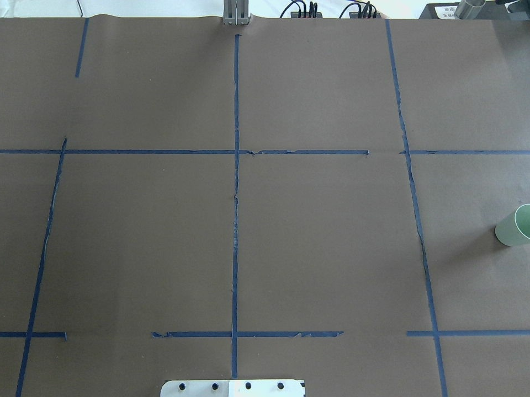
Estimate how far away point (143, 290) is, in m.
0.788
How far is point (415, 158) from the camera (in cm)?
89.5
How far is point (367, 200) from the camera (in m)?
0.856
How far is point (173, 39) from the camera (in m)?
1.020
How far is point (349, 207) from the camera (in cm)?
85.4
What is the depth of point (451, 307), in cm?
77.8
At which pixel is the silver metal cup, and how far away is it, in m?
(466, 9), 1.077 m
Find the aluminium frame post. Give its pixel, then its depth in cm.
(235, 12), 99.1 cm
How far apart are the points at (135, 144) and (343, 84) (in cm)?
53.4
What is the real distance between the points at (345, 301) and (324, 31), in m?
0.700
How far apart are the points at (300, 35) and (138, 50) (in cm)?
42.5
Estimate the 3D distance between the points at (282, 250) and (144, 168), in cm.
36.5
